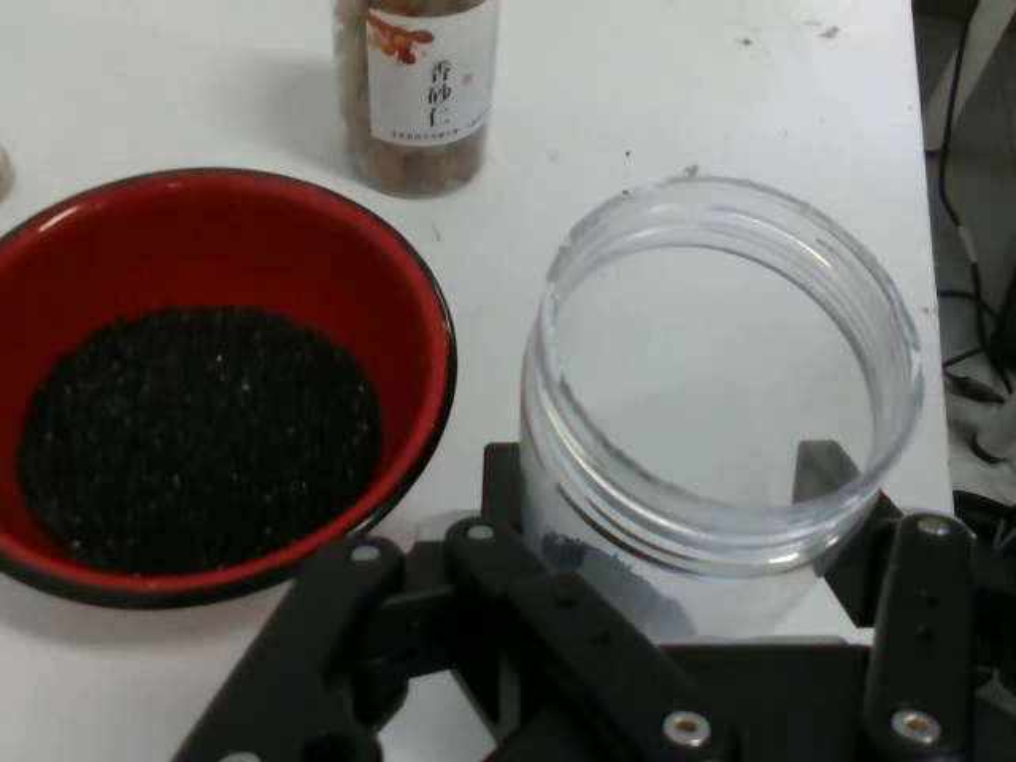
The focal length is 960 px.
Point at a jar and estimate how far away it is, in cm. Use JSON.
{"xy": [415, 59], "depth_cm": 34.9}
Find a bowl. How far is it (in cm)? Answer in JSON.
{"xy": [132, 246], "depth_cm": 32.9}
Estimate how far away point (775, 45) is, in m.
0.487
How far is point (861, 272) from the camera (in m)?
0.174
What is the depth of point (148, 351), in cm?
33.9
